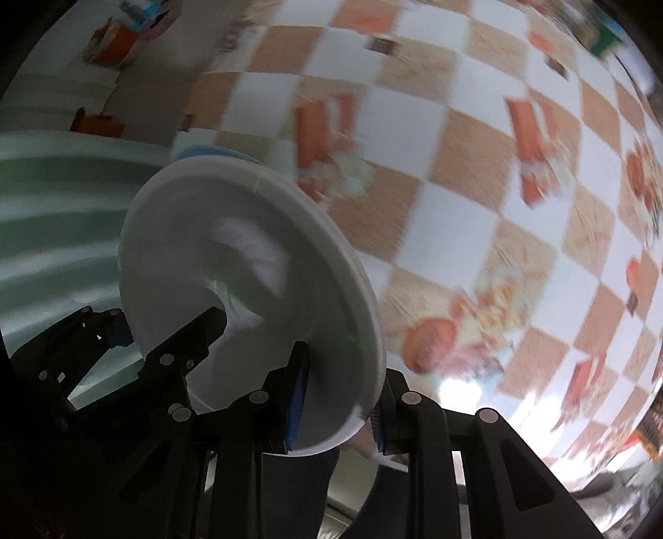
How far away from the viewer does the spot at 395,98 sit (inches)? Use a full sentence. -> The distance between the lens and the spot at 395,98 is 7.2 in.
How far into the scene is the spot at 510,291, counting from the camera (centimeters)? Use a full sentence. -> Along the camera's viewing axis, the spot at 510,291 is 19.2 cm out.
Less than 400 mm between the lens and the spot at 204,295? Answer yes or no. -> Yes.
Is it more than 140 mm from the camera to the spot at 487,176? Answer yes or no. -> Yes.
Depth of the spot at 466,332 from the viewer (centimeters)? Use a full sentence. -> Along the camera's viewing axis, the spot at 466,332 is 21.1 cm out.
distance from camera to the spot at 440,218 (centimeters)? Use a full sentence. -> Looking through the camera, the spot at 440,218 is about 19.7 cm away.
